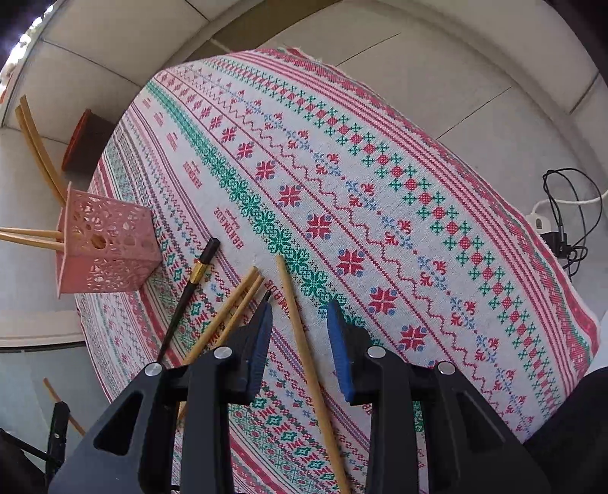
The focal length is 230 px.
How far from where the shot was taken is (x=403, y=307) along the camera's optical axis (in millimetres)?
119

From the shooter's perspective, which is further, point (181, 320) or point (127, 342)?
point (127, 342)

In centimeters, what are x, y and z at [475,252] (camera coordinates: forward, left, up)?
(10.4, -9.7, -0.1)

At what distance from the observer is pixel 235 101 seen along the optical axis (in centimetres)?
17.9

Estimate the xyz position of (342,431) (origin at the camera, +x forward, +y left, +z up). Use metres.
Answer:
(0.125, -0.029, -0.124)

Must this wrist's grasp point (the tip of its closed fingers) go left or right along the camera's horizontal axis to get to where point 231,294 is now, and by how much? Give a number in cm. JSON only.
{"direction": "left", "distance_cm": 4.9}

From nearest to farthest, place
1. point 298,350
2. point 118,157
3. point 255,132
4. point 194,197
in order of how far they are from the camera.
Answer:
point 298,350 < point 255,132 < point 194,197 < point 118,157

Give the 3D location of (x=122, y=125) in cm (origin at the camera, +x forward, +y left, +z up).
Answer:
(26.4, 29.6, 21.0)

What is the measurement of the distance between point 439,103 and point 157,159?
49.5cm

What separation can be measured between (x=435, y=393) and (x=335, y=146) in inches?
5.66

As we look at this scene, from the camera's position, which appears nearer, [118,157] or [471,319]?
[471,319]

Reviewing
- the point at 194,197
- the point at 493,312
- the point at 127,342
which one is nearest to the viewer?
the point at 493,312

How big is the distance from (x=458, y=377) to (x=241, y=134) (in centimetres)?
20.7

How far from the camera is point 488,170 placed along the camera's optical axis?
0.992ft

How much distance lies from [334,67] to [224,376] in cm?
25.8

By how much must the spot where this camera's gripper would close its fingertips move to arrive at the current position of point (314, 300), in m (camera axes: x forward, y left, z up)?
(0.010, -0.008, 0.007)

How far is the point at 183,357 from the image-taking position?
182 mm

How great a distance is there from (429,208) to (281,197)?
3.68 inches

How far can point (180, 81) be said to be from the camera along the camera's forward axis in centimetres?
22.9

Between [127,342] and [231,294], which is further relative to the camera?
[127,342]

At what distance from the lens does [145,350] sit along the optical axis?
8.26 inches

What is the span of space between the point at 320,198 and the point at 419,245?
0.214ft

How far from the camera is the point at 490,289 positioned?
3.86 inches

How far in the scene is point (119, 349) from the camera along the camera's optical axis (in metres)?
0.241

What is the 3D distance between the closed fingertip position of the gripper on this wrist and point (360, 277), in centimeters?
4.0

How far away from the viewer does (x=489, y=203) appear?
0.104 m

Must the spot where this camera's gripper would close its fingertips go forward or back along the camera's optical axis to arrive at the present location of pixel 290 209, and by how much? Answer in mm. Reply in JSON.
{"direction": "forward", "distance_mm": 20}
